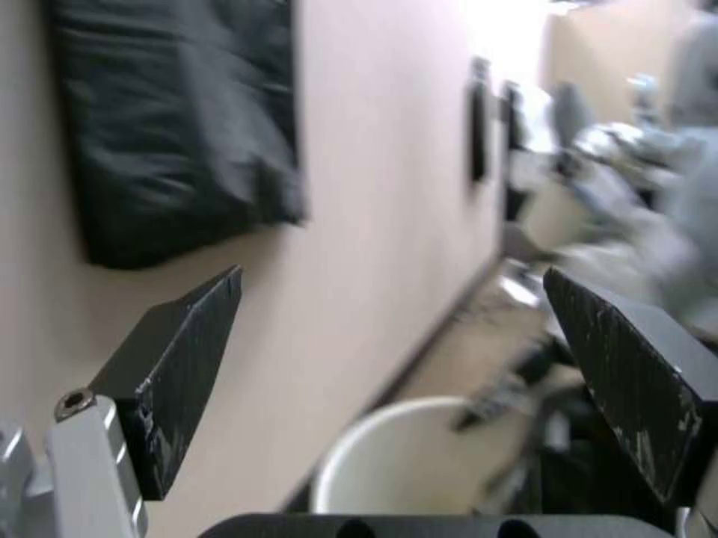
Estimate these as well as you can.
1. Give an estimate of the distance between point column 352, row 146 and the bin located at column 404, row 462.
524 mm
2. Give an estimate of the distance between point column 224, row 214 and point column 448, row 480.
319 mm
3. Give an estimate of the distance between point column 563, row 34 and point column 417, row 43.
1361 mm
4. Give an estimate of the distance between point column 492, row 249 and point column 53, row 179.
1691 mm
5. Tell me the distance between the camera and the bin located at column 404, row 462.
371 mm
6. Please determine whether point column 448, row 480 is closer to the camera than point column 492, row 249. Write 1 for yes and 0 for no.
1
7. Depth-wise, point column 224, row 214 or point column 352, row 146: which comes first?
point column 224, row 214
